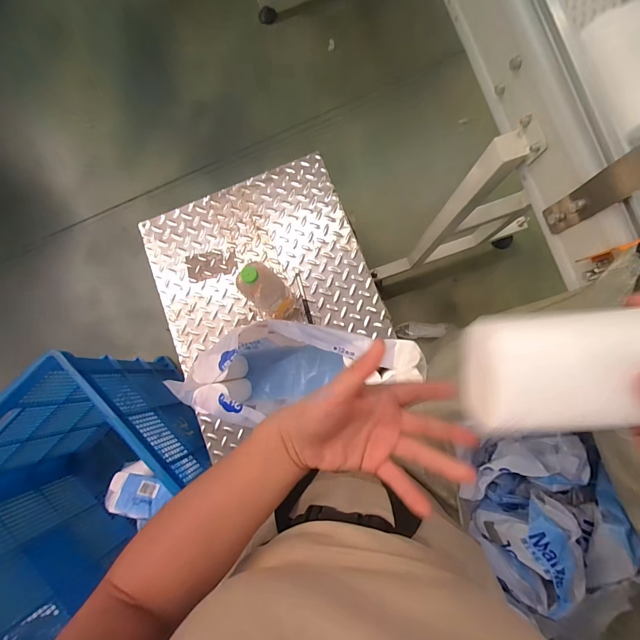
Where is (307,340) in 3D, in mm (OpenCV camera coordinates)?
(-24, 39, 647)

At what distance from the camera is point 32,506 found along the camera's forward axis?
41.70 inches

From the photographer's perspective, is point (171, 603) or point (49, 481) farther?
point (49, 481)

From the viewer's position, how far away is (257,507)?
28.5 centimetres

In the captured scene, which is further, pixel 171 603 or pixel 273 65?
pixel 273 65

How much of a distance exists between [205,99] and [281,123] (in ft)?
1.180

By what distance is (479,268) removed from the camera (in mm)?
1259

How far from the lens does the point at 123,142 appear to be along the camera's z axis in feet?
4.927

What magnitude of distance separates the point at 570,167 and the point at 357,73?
4.202 ft

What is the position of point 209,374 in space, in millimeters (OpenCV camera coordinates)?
(-217, 108, 671)

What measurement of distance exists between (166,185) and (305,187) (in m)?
0.913

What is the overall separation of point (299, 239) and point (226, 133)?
0.966 meters

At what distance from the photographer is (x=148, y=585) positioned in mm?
251

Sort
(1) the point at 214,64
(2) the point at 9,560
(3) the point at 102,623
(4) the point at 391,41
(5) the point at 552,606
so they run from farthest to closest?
(1) the point at 214,64 > (4) the point at 391,41 > (2) the point at 9,560 > (5) the point at 552,606 > (3) the point at 102,623

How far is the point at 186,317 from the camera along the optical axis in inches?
33.06

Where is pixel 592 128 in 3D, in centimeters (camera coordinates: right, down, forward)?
(30.7, -21.6, 38.6)

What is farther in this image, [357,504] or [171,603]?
[357,504]

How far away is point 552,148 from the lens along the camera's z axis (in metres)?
0.455

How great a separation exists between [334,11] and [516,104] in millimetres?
1417

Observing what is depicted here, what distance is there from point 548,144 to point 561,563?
586mm

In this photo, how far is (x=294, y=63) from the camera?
4.929ft

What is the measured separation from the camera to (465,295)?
1282 millimetres

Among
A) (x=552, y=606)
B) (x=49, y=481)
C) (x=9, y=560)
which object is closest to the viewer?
(x=552, y=606)
